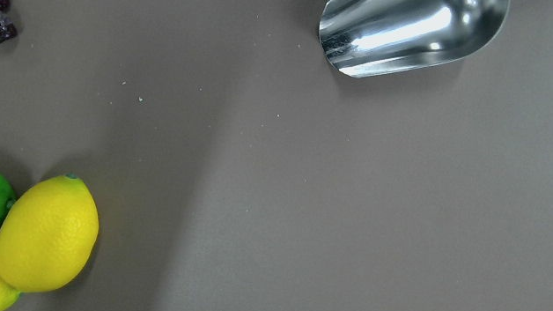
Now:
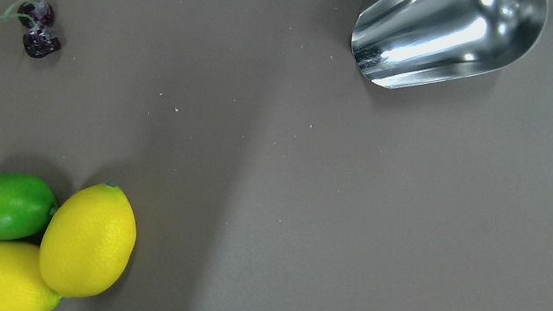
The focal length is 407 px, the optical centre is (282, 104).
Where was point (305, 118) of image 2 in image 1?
[273, 107]
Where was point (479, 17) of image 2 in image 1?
[444, 6]
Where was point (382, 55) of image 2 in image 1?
[349, 44]
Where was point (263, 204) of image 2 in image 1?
[230, 194]
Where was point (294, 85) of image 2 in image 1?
[261, 73]
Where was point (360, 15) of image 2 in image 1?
[328, 3]
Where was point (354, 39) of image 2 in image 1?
[322, 27]
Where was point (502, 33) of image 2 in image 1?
[466, 22]
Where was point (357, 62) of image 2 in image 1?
[325, 50]
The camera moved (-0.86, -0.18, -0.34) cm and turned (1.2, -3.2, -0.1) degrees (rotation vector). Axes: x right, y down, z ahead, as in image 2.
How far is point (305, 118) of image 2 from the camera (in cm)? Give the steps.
Match in image 1: (273, 107)
Lens distortion: small
Corrected for the turn = (273, 107) rotated by (-1.2, 3.2, 0.1) degrees = (296, 116)
Shift in x = 296 - 305 = -9 px, too small to triangulate
Depth by eye: about 35.2 cm
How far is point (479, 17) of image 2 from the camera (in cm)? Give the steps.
Match in image 1: (444, 6)
Lens distortion: small
Corrected for the turn = (444, 6) rotated by (-1.2, 3.2, 0.1) degrees = (470, 13)
Shift in x = 470 - 479 = -9 px, too small to triangulate
Depth by eye: about 32.3 cm
